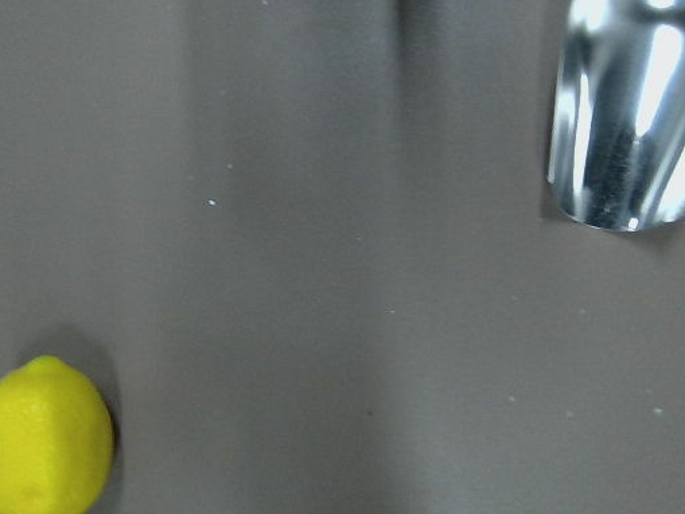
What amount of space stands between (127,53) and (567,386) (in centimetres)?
31.4

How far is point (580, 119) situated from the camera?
315mm

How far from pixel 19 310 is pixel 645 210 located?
354mm

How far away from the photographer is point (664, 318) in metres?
0.332

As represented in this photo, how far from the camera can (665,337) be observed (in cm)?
33.2

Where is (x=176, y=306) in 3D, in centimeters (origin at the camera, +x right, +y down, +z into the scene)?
(-9.6, 2.8, 35.9)

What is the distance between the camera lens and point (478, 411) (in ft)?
1.115

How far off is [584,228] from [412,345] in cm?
11.3

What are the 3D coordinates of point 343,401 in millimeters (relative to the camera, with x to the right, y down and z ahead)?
(1, 81, 347)

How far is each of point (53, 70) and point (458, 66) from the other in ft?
0.778

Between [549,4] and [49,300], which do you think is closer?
[549,4]

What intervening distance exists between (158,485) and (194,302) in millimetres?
108

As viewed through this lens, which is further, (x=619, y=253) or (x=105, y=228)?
(x=105, y=228)

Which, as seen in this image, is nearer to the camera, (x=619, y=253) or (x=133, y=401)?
(x=619, y=253)

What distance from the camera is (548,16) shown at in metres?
0.344

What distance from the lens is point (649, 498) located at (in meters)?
0.330

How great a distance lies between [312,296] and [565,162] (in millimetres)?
152

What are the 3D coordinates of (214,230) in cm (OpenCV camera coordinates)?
(-7.4, -1.5, 35.8)

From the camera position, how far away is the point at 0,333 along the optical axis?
36.9 cm

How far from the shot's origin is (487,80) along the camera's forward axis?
34.6 centimetres

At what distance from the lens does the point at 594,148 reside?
31.6 cm
